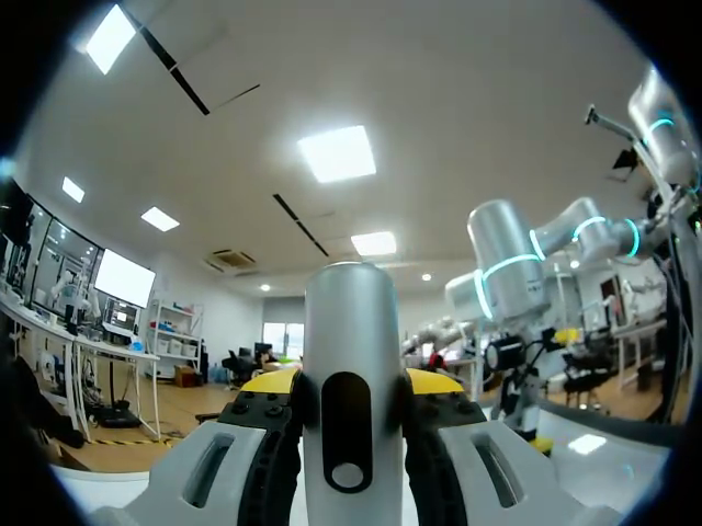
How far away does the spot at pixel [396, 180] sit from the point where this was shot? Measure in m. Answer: Approx. 2.324 meters.
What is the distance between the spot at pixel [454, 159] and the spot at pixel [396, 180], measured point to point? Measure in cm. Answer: Approx. 66.6 centimeters.
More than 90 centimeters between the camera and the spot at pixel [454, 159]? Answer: Yes.
